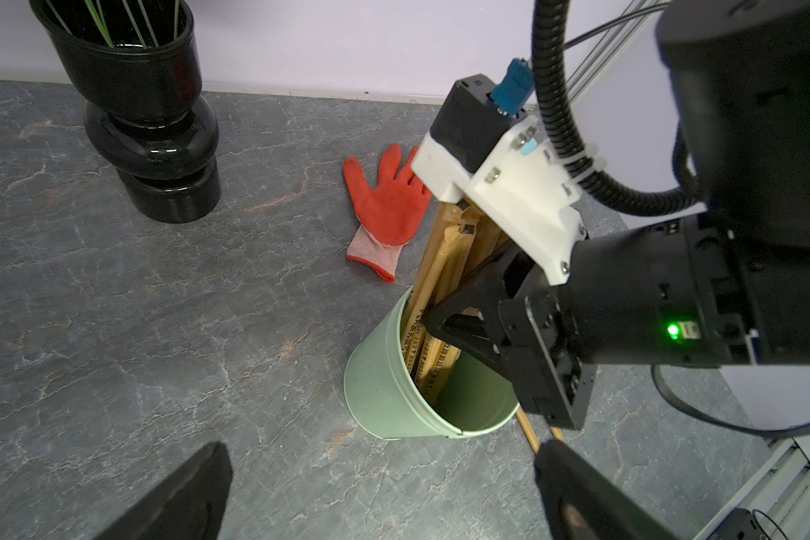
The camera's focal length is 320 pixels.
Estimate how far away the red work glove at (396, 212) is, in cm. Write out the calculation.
Physical span ≈ 10.1 cm
Edges: (356, 214), (425, 211)
Apparent span = √((425 − 356)² + (214 − 211)²) = 69 px
Depth = focal length × physical span / apparent span = 320 × 10.1 / 69 = 46.8 cm
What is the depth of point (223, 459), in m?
0.093
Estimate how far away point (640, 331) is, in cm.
12.0
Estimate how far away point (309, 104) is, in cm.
49.2
